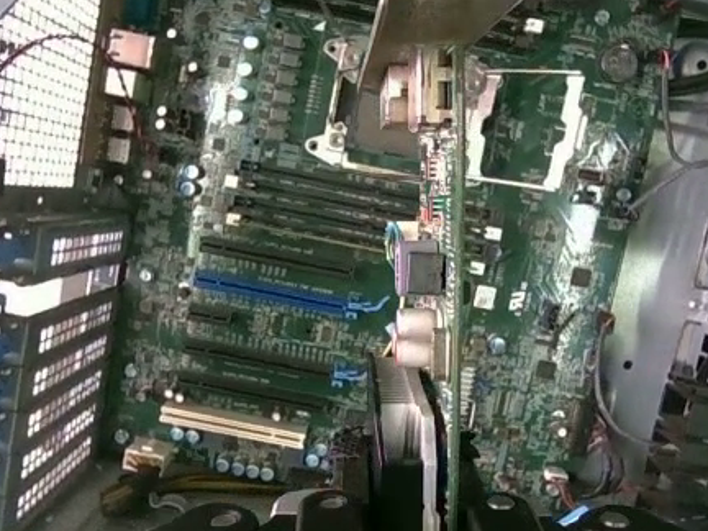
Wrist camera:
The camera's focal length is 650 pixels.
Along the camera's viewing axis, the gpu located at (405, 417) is 13.0 cm out.
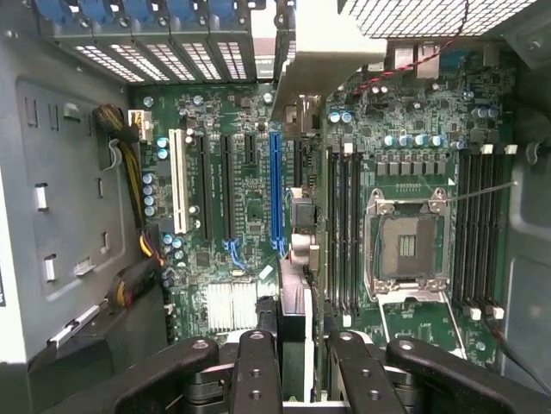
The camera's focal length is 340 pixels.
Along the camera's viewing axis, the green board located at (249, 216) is 29.6 cm out.
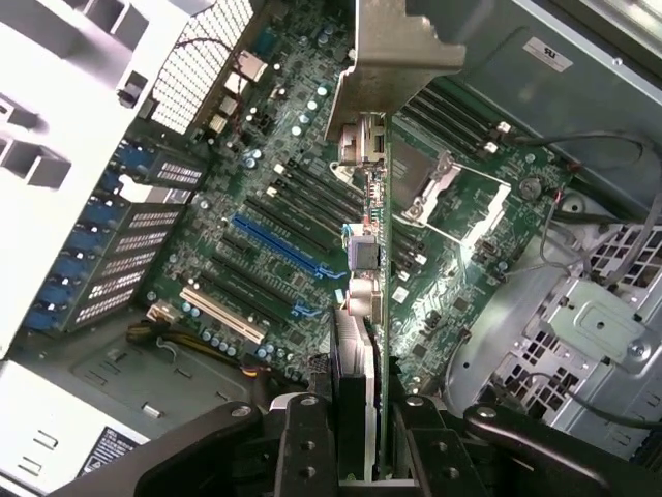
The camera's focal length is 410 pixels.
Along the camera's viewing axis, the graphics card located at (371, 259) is 14.0 cm out.
